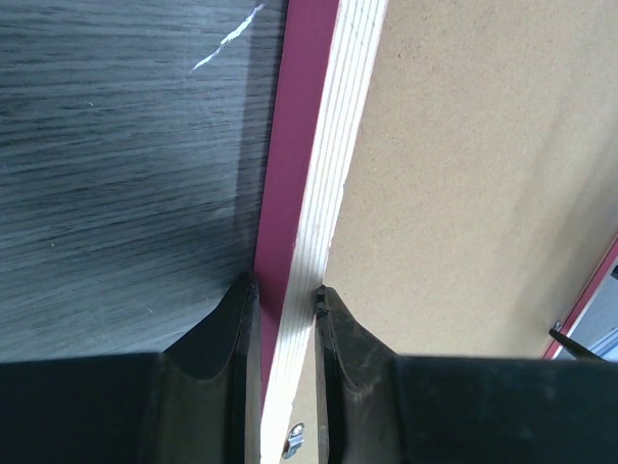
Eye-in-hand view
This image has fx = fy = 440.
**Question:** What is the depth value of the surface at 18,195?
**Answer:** 96 mm

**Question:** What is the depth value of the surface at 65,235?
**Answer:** 107 mm

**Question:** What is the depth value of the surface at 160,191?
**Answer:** 116 mm

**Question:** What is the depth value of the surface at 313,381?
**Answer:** 202 mm

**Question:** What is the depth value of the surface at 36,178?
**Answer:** 97 mm

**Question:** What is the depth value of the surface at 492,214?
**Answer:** 227 mm

